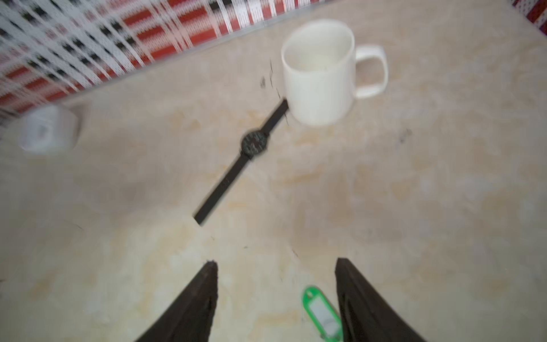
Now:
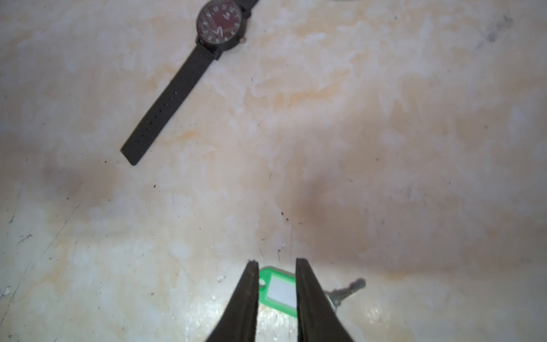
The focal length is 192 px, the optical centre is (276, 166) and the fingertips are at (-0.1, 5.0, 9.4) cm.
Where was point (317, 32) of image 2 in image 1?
[307, 143]
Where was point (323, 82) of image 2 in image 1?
[312, 170]
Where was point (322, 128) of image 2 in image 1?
[314, 194]
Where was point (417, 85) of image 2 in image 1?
[365, 168]
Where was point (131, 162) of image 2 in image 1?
[199, 224]
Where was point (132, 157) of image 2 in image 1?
[200, 220]
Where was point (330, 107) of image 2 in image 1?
[317, 182]
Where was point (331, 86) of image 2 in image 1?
[317, 171]
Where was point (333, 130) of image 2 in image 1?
[320, 195]
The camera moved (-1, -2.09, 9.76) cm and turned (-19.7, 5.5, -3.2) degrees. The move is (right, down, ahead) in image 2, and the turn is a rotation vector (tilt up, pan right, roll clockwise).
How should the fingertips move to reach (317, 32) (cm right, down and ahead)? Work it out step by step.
Same point in image 1: (307, 143)
Lens distortion: small, but non-square pixels can throw off triangulation
Estimated depth ≈ 14.9 cm
Right of the camera ≈ 3.1 cm
Down from the camera ≈ -9.8 cm
From the fingertips = (right, down, depth) - fingertips = (3.1, -9.8, 14.9) - (-0.1, 5.0, 9.4) = (3.2, -14.8, 5.5) cm
Between the fingers? no
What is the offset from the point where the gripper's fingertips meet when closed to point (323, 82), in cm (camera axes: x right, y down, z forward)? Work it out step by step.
Same point in image 1: (312, 170)
Lens distortion: small
Without the rotation = (312, 170) rotated by (19.7, -5.5, 3.2) degrees = (296, 104)
Shift in x = 296 - 323 = -27 px
Pixels from centre = 296 - 276 = 20 px
Depth = (focal length * move right - pixels from centre * move ahead) / shift = (192 * (-1) - 20 * 9.76) / (-27) = (-192 - 195.2) / (-27) = -387.2 / (-27) = 14.3 cm
Right of the camera ≈ 3.5 cm
Down from the camera ≈ -5.9 cm
From the fingertips = (right, down, depth) - fingertips = (3.5, -5.9, 14.3) - (-0.1, 5.0, 9.4) = (3.6, -10.9, 4.9) cm
Between the fingers? no
